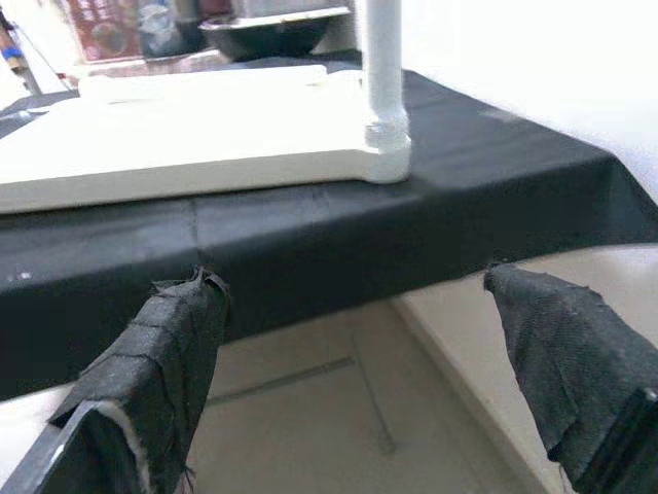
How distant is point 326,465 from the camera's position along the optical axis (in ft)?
2.836

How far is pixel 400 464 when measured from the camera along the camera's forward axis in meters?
0.859

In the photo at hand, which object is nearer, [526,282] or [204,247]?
[526,282]

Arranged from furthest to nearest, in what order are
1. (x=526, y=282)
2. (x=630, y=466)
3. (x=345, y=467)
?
(x=345, y=467)
(x=526, y=282)
(x=630, y=466)

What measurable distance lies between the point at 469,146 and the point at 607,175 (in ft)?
0.445

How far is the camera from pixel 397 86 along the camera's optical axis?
1.267 feet

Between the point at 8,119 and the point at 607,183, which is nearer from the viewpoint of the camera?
the point at 607,183

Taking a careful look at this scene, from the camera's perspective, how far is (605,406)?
0.064 m

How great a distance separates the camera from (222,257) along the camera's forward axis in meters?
0.341

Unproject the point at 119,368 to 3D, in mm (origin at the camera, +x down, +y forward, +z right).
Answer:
(19, 64, -33)

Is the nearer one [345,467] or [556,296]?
[556,296]

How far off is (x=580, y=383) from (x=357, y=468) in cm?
90.1

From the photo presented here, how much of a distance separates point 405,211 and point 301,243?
96 millimetres

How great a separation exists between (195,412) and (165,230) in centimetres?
30.4

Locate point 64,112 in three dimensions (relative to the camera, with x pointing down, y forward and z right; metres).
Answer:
(-0.192, 0.592, -0.382)

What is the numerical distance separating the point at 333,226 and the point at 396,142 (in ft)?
0.350

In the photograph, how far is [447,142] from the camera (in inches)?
18.41

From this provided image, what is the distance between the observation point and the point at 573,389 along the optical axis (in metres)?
0.071

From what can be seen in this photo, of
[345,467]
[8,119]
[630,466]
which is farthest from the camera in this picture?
[345,467]

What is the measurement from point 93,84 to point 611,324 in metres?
0.772

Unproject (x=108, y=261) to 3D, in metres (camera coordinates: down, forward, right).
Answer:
(0.012, 0.332, -0.178)

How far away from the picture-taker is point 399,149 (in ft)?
1.286

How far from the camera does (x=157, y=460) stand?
6.7 cm
